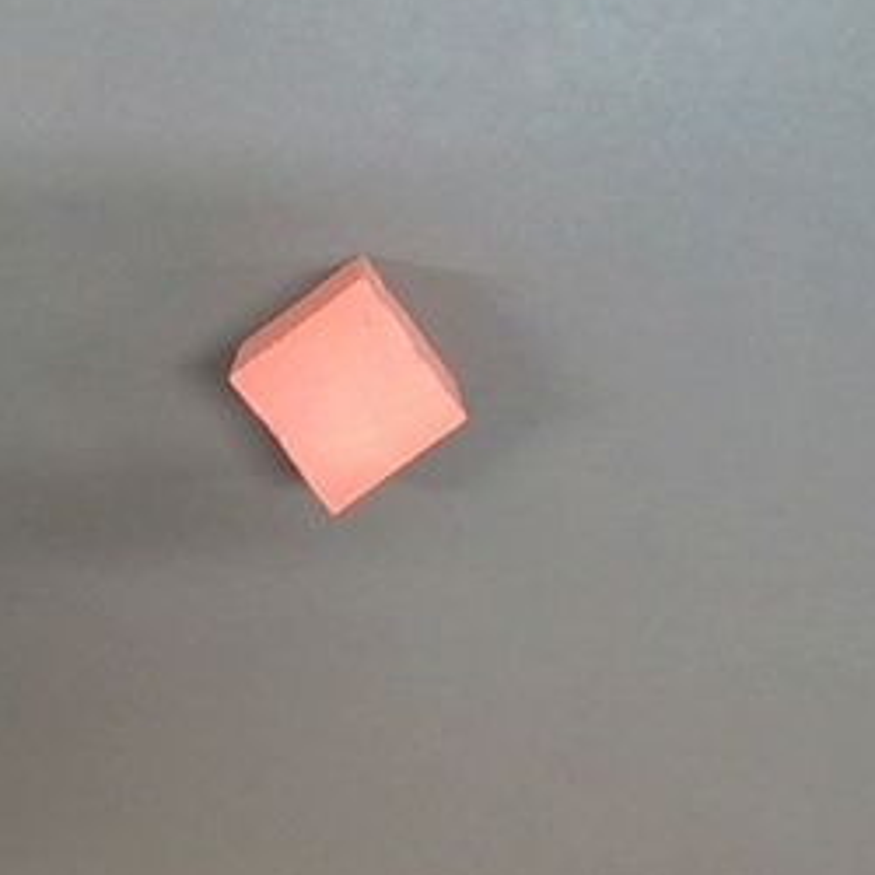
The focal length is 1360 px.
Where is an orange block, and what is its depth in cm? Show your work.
Pixel: (341, 376)
Edge pixels: (290, 309), (406, 463)
Size in pixels = √((406 - 290)² + (463 - 309)²) = 193 px
Physical size ≈ 6.9 cm
Depth = focal length × physical size / size in pixels = 1360 × 6.9 / 193 = 48.6 cm
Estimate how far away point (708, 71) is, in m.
0.49
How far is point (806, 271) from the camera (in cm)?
51.1
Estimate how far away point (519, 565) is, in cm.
55.5
